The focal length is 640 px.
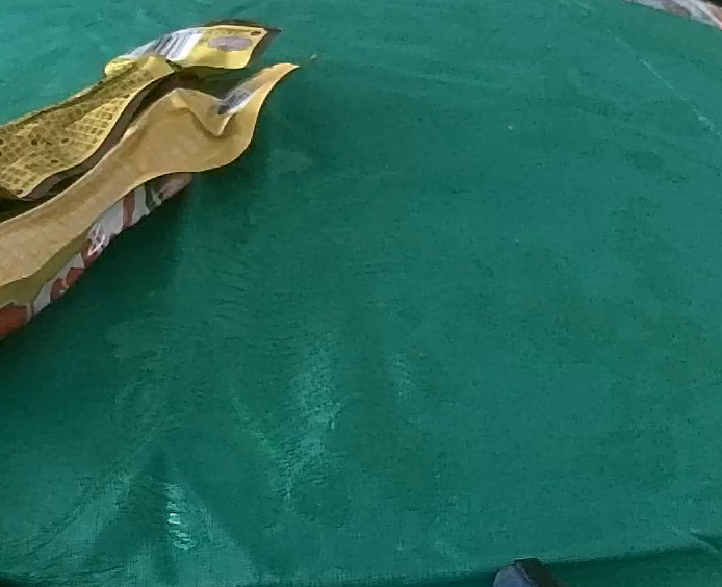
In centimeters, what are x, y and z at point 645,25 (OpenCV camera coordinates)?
(20.6, -19.0, 39.1)

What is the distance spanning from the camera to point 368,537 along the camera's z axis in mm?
116

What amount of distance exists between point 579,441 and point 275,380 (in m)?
0.07

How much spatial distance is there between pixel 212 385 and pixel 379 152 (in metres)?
0.11

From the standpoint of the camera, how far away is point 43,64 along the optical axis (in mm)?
243

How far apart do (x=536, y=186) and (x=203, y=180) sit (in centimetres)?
10.9

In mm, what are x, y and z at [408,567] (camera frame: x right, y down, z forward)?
(10, 51, 112)

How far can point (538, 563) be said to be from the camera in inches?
4.21

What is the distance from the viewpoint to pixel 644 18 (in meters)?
0.40

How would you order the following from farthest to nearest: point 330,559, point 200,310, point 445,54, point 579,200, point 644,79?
1. point 644,79
2. point 445,54
3. point 579,200
4. point 200,310
5. point 330,559

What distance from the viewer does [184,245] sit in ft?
0.55

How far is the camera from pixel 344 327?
152 millimetres

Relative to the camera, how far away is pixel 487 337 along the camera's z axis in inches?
6.17

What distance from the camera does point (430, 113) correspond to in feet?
0.77

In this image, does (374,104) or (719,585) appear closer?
(719,585)

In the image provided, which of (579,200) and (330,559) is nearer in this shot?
(330,559)

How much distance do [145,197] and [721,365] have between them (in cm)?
16.8

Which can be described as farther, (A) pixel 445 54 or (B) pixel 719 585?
(A) pixel 445 54

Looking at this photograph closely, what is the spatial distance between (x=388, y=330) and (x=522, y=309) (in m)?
0.04

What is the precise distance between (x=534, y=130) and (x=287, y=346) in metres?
0.15

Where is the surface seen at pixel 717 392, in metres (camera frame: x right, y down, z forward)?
(0.100, 0.023, 0.157)

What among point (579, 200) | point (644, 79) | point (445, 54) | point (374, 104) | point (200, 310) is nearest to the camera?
point (200, 310)

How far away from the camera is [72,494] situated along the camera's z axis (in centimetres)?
11.2
